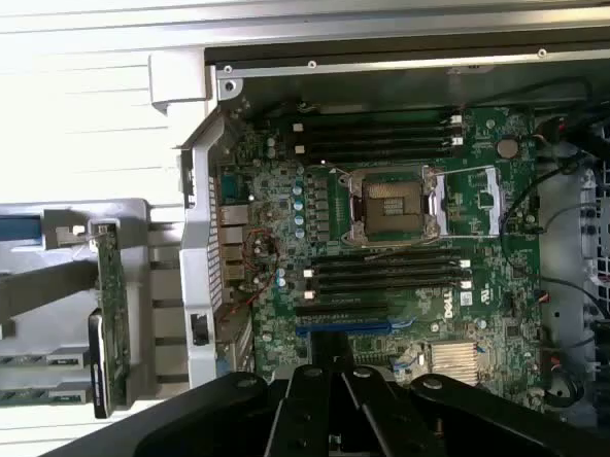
From the look of it, point (461, 285) is 39.5cm from the camera.
The camera sees point (486, 332) at a depth of 40.7cm.
The segment joining point (144, 121) and point (392, 190) has a length of 25.7cm.
Looking through the camera, point (219, 220) is about 35.5cm away.
From the look of it, point (605, 214) is 39.0cm from the camera.
The z-distance from the camera to point (69, 388) is 38.8cm.
The depth of point (392, 190) is 39.6cm.
